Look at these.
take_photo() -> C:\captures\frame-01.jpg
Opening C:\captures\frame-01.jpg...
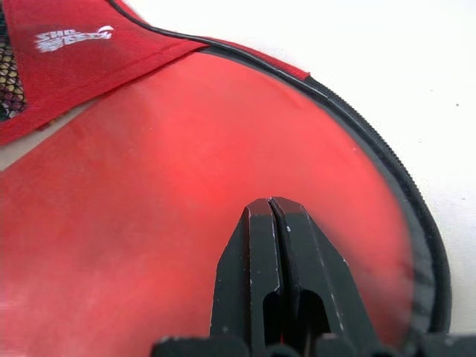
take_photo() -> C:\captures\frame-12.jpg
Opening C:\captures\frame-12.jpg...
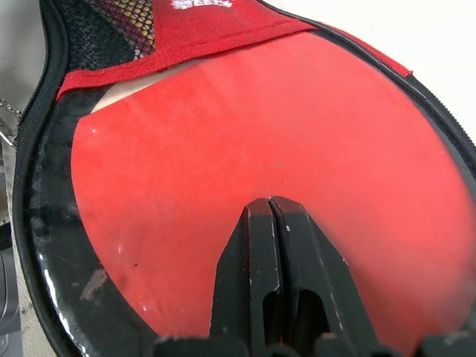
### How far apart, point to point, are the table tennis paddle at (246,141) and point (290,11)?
about 8.1 cm

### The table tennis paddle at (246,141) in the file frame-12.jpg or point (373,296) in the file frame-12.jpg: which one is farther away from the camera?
the table tennis paddle at (246,141) in the file frame-12.jpg

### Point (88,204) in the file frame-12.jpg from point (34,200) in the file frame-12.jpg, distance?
about 1.8 cm

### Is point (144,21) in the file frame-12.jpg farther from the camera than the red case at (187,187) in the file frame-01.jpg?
yes

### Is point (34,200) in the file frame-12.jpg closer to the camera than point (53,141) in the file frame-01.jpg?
yes

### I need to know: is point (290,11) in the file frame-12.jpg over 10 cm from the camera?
yes

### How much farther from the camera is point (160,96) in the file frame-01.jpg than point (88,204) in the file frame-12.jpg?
3.2 cm

